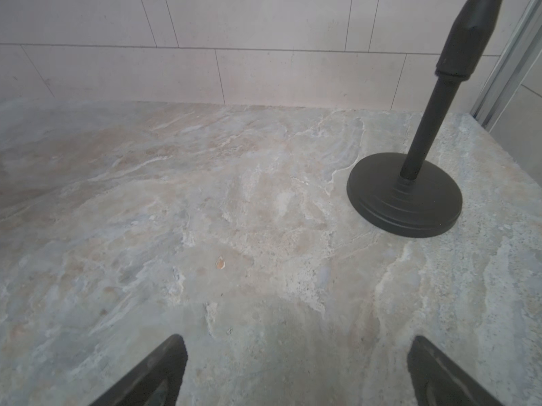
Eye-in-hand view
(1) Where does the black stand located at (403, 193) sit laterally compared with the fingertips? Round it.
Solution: Right 11cm
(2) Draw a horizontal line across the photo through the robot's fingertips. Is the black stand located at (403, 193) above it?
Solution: Yes
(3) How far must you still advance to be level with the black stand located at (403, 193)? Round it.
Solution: 15cm
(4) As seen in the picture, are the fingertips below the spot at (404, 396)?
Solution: No
